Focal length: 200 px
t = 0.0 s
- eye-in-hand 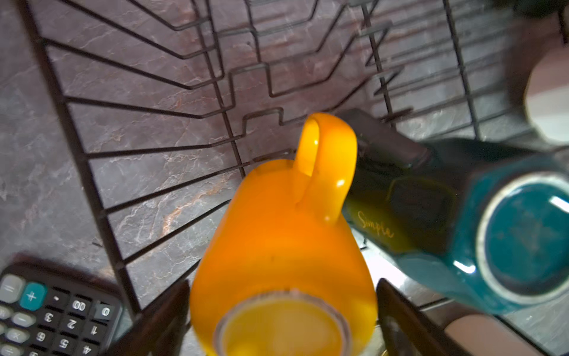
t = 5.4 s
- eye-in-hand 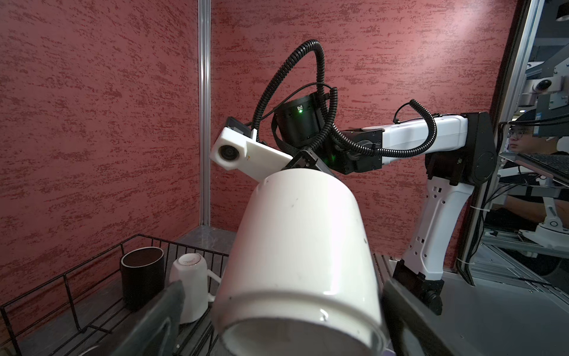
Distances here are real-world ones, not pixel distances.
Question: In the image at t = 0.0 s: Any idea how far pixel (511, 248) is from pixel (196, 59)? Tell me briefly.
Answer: Around 25.1 cm, point to point.

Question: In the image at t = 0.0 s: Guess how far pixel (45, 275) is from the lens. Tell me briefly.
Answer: 19.4 cm from the camera.

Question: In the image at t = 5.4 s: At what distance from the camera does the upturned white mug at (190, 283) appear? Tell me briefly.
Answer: It's about 40.4 cm away.

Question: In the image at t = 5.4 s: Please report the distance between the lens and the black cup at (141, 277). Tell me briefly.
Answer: It's about 42.0 cm away.

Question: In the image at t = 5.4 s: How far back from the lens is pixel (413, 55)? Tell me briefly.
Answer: It's 64.5 cm away.

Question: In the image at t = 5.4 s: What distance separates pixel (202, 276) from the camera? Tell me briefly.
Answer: I'd estimate 42.3 cm.

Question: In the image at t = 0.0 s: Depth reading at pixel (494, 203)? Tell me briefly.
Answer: Roughly 7.1 cm.

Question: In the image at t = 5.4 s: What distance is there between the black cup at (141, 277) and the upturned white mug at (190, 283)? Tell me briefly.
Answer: That's roughly 11.2 cm.

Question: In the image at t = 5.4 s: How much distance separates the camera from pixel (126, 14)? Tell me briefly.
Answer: Estimated at 51.3 cm.

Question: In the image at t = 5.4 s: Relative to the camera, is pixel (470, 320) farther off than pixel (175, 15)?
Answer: no

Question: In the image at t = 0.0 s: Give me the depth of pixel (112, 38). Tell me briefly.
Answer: That's 19.7 cm.

